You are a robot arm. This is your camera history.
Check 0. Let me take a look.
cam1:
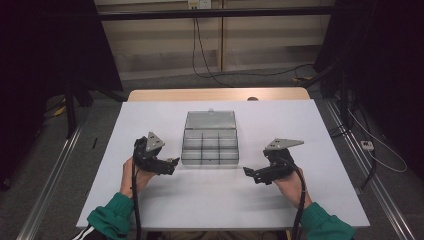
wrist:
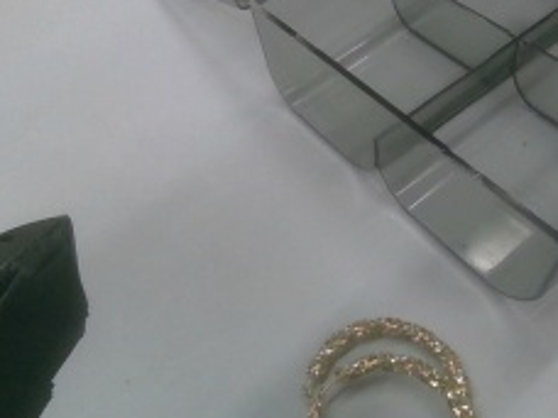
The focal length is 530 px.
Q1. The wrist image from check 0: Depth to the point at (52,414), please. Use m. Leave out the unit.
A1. 0.153

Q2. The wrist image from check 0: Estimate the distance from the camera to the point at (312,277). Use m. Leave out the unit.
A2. 0.163

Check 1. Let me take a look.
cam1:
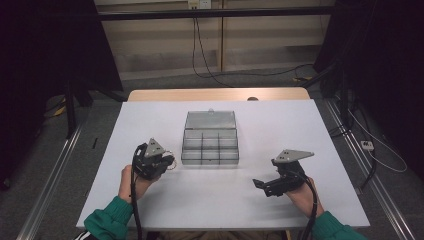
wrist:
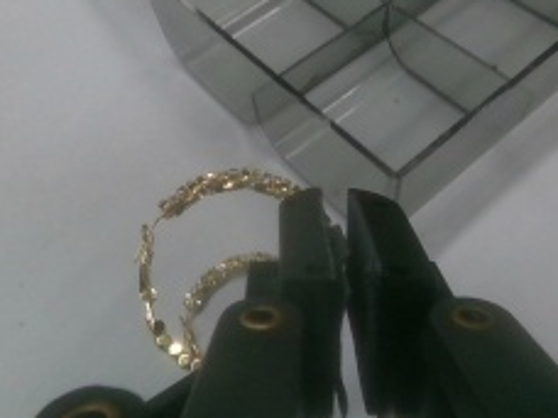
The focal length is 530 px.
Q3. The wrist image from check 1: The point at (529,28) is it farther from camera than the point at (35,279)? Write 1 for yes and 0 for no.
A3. 1

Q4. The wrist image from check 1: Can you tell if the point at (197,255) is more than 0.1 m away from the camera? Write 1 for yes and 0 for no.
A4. 1

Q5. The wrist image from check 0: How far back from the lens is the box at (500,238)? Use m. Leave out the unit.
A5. 0.129

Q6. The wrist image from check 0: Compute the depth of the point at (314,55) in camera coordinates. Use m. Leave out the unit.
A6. 0.153

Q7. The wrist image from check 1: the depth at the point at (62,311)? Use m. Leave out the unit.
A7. 0.164

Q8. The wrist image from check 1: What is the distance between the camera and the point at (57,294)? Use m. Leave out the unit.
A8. 0.167

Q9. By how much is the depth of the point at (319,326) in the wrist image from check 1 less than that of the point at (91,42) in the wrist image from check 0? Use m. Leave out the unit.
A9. 0.165

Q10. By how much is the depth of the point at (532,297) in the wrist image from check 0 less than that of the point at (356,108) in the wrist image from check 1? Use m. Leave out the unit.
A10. 0.054

